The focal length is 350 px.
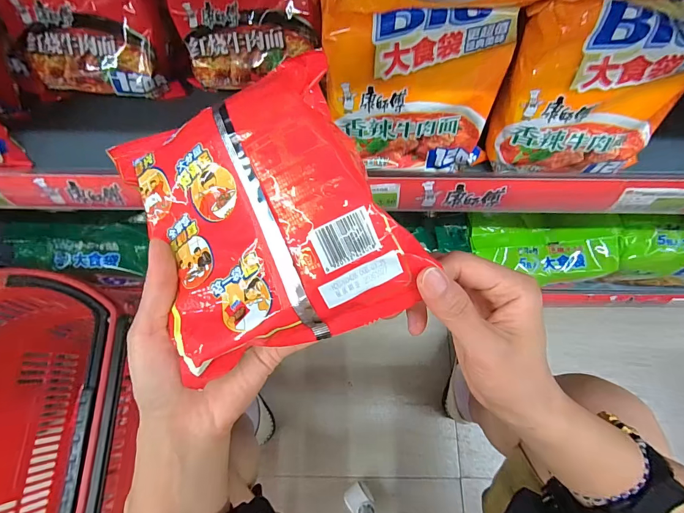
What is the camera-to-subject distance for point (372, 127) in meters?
0.313

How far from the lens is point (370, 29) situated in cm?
25.4

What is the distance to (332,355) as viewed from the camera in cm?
76.3

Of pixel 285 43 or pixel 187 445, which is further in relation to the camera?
pixel 285 43

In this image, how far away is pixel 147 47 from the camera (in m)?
0.348

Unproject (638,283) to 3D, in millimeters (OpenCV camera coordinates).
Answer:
(521, 47, 619)

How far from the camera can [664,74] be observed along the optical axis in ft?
0.855

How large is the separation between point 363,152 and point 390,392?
566 millimetres

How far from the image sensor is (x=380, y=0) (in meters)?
0.237

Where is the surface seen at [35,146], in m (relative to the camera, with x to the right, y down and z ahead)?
(-0.330, -0.119, 0.379)

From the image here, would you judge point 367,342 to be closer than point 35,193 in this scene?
No

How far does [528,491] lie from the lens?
9.61 inches

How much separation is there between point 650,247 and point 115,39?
0.714 meters

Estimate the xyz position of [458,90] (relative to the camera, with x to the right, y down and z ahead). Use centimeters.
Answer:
(9.6, -13.6, 29.0)

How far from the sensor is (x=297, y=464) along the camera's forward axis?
705mm

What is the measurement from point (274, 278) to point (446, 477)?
0.693m

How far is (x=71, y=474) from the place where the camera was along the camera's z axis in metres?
0.395

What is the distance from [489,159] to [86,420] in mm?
539

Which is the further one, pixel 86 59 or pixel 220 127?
pixel 86 59

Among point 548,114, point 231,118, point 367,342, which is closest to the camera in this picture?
point 231,118

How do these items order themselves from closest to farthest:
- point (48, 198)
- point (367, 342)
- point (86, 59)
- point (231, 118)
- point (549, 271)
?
point (231, 118) → point (86, 59) → point (48, 198) → point (549, 271) → point (367, 342)

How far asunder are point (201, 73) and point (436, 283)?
332mm

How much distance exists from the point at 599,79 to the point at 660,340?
0.757 metres
